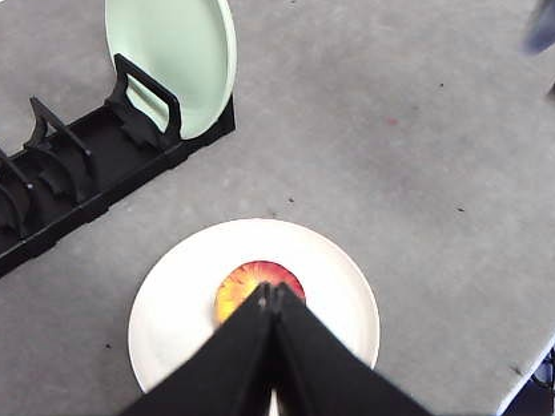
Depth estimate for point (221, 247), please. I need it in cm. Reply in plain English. Point (221, 247) lies at roughly 56.3 cm from the camera.
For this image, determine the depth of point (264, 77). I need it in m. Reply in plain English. Relative to the camera, point (264, 77) sits at a depth of 0.720 m.
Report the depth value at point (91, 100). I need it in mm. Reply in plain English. In this image, the depth of point (91, 100) is roughly 699 mm.
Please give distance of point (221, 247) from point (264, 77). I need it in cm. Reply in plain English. The distance separating point (221, 247) and point (264, 77) is roughly 25.2 cm.
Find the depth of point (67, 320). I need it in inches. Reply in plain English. Along the camera's viewing axis, point (67, 320) is 20.7 in out.
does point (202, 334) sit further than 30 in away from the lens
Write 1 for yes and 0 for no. 0
